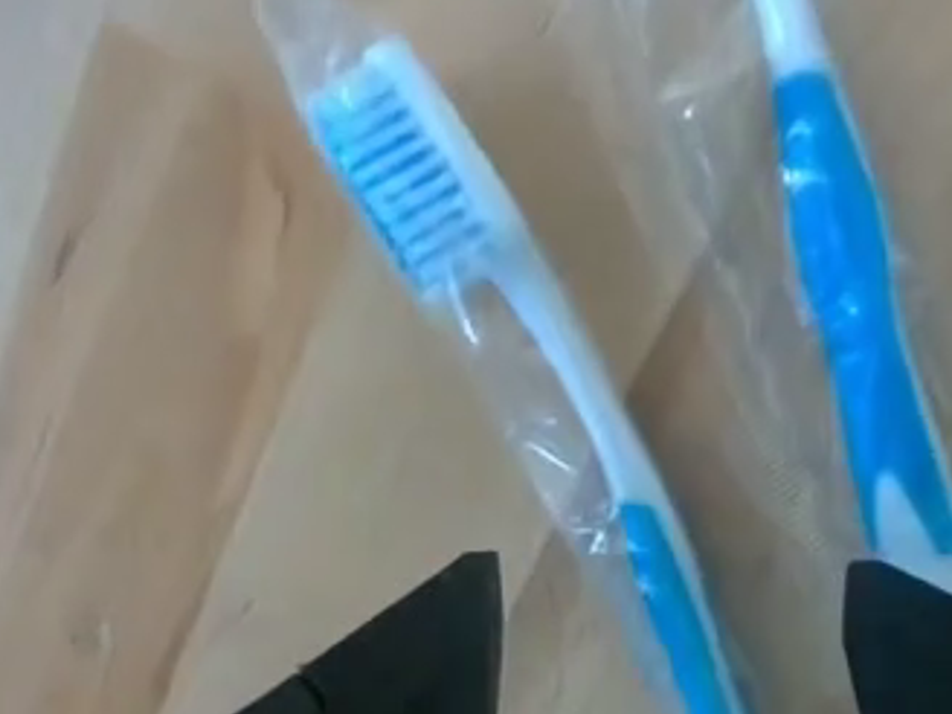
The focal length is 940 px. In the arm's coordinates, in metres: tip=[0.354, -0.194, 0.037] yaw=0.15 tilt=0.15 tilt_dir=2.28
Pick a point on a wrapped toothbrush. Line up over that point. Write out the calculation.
Wrapped toothbrush: at (535, 451)
Going straight down, the gripper lands at: (675, 543)
Offset right in the image ≈ -0.020 m
Offset up in the image ≈ 0.011 m
Image right, in the arm's axes = (cos(yaw), sin(yaw)) = (cos(0.15), sin(0.15)) = (0.989, 0.149)
Image up, in the arm's axes = (-sin(yaw), cos(yaw)) = (-0.149, 0.989)
Move = offset right * image right + offset up * image up = -0.020 * (0.989, 0.149) + 0.011 * (-0.149, 0.989) = (-0.021, 0.008) m
New position = tip + move = (0.354, -0.194) + (-0.021, 0.008) = (0.333, -0.186) m
Distance to move = sqrt((-0.021)^2 + 0.008^2) = 0.022 m
Lined up before moving (within 0.02 m)? 0.022 >= 0.02, so no
